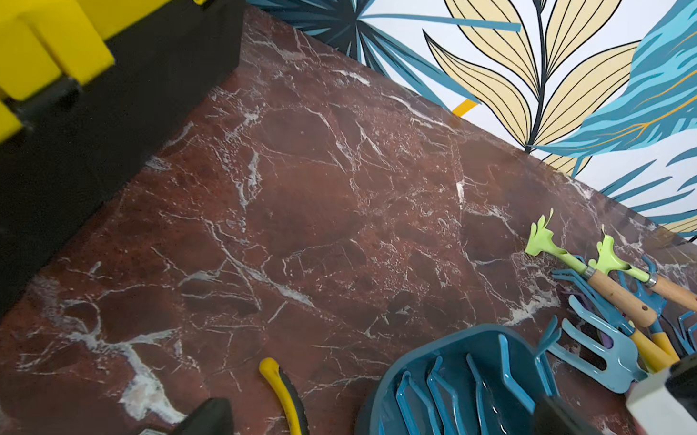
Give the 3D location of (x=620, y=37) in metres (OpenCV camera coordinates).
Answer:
(0.363, -0.224, 0.397)

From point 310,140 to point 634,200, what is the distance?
0.626 metres

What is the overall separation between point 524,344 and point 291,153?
284mm

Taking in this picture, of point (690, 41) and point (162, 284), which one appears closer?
point (162, 284)

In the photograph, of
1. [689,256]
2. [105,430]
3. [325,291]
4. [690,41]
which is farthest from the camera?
[689,256]

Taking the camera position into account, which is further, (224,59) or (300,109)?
(300,109)

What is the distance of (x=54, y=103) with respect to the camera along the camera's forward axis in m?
0.154

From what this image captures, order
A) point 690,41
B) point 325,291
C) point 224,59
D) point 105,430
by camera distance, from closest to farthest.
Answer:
point 105,430 < point 325,291 < point 224,59 < point 690,41

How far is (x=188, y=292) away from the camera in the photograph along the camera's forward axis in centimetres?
25.5

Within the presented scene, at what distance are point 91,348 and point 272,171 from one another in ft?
0.625

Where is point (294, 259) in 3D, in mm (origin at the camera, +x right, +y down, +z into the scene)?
(-47, 36, 296)

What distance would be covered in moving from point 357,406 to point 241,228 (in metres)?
0.171

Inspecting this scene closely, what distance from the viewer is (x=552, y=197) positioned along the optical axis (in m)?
0.498

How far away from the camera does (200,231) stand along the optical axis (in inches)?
11.12

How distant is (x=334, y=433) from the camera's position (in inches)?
9.21

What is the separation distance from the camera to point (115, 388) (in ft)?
0.698

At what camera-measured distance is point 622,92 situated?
441 millimetres

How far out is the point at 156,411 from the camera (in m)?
0.212

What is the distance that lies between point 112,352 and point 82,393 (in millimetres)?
24

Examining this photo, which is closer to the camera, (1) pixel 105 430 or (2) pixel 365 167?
(1) pixel 105 430

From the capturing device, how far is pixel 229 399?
22.7 centimetres

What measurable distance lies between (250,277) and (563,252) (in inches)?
15.60

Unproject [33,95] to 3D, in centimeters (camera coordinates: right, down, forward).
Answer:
(-12.7, -4.6, 14.7)
